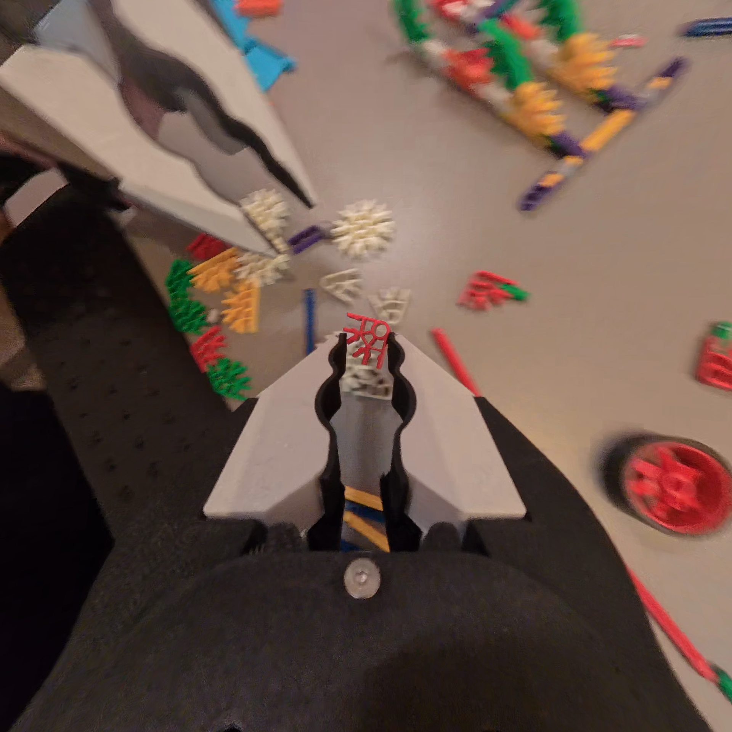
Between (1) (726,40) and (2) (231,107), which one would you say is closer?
(2) (231,107)

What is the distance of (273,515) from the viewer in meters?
0.06

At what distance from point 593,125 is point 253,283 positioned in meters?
0.23

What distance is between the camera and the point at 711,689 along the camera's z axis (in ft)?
0.45

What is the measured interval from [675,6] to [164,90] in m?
0.30

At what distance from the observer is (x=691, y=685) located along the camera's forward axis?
0.14 metres

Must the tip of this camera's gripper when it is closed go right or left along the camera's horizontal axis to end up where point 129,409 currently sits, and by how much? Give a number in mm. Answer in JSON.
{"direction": "left", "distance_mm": 153}

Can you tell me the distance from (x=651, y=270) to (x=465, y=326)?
3.99 inches

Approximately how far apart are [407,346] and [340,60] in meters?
0.25

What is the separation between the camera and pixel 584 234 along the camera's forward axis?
17.7cm

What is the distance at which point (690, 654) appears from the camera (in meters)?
0.14

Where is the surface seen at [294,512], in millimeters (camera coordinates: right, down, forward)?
(-15, 32, 67)

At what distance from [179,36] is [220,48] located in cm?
1.5

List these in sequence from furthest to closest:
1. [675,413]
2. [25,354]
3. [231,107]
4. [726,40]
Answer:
[25,354] → [726,40] → [675,413] → [231,107]

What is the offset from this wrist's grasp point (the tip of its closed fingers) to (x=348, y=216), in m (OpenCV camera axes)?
(-0.012, -0.084, 0.051)

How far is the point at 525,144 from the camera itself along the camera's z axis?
192 millimetres

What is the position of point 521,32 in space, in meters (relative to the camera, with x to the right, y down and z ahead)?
(0.096, -0.206, 0.189)

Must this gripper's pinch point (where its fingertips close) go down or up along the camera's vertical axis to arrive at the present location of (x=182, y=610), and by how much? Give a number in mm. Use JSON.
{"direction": "down", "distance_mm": 51}

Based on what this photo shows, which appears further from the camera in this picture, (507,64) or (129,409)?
(129,409)

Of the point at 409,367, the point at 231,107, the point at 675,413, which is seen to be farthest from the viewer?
the point at 675,413

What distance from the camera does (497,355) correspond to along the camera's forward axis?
177mm

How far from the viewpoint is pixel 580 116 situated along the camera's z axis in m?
0.19

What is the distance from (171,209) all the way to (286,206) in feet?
0.35

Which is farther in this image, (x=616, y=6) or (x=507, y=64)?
(x=616, y=6)

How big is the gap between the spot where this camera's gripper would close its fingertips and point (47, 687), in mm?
133

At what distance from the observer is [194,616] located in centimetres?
4.5

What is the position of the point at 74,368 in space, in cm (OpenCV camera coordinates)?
(-20.0, 0.2, 21.1)
